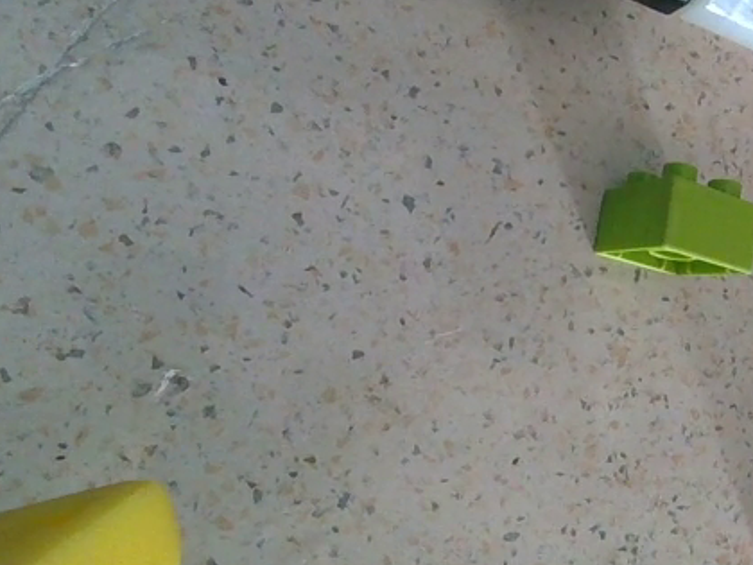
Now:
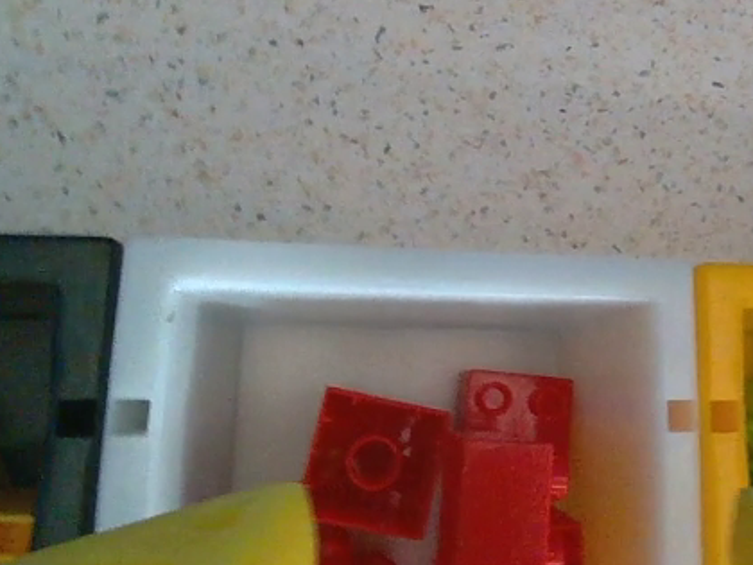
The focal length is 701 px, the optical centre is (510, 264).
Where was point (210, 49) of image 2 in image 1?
out of view
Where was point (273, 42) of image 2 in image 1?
out of view
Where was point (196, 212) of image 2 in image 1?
out of view
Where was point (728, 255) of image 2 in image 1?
out of view
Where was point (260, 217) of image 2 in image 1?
out of view
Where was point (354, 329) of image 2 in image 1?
out of view
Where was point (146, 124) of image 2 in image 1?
out of view
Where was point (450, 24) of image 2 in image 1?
out of view
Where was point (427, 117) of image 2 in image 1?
out of view
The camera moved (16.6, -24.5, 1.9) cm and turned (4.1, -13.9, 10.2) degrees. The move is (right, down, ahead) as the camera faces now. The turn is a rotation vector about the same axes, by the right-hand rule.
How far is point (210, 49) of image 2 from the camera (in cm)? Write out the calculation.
Match in image 1: out of view, so can't triangulate
Estimated depth ≈ 22.4 cm
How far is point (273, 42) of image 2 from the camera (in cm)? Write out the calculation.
Match in image 1: out of view, so can't triangulate
Estimated depth ≈ 22.8 cm
